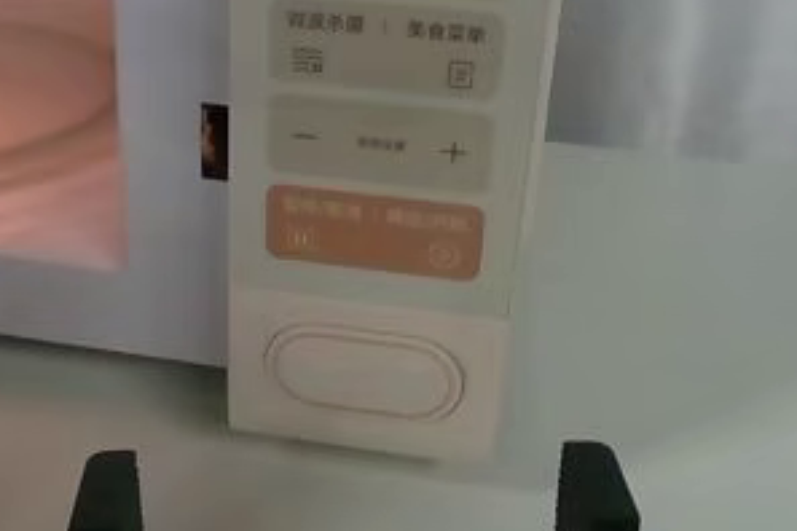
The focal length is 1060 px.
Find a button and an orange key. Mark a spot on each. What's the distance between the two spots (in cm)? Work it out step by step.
Button: pixel (363, 379), depth ~ 30.5 cm
Orange key: pixel (374, 234), depth ~ 28.6 cm
Gap in the image plane ~ 4.4 cm
Depth gap = 30.5 - 28.6 = 1.9 cm
Distance = sqrt(gap in the image plane**2 + depth gap**2) = sqrt(4.4**2 + 1.9**2) = 4.8 cm
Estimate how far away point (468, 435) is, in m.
0.307
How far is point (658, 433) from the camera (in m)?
0.350
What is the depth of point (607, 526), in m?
0.154
